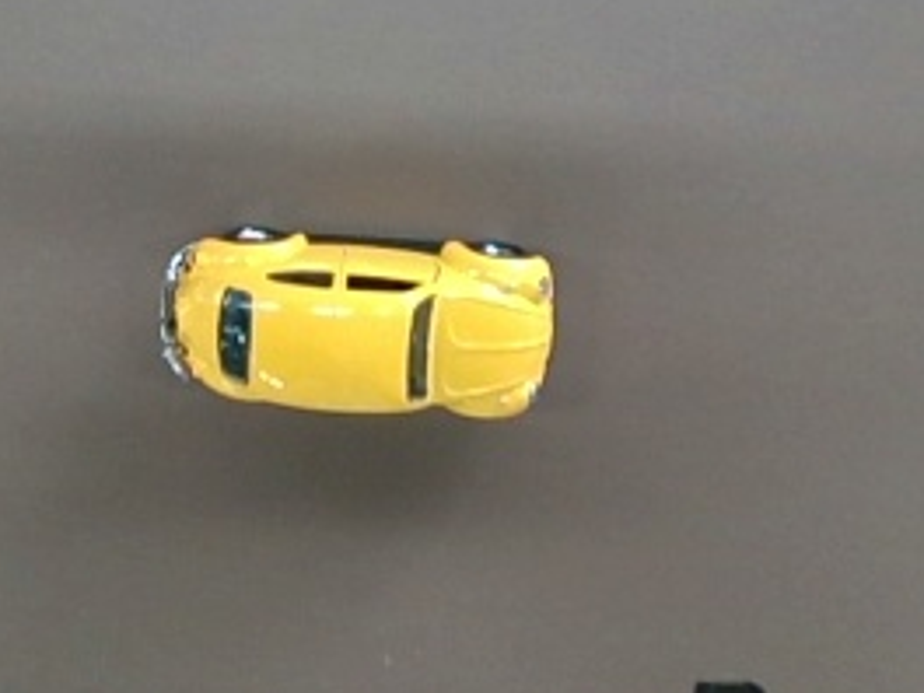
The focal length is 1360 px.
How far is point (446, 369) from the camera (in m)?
0.370
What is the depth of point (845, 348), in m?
0.396
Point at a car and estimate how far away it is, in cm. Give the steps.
Location: (362, 327)
Endpoints: (161, 314), (556, 335)
Apparent span = sqrt((556 - 161)^2 + (335 - 314)^2) = 396 px
Actual span ≈ 11.1 cm
Depth = focal length * actual span / apparent span = 1360 * 11.1 / 396 = 38.1 cm
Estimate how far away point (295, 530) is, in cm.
41.3
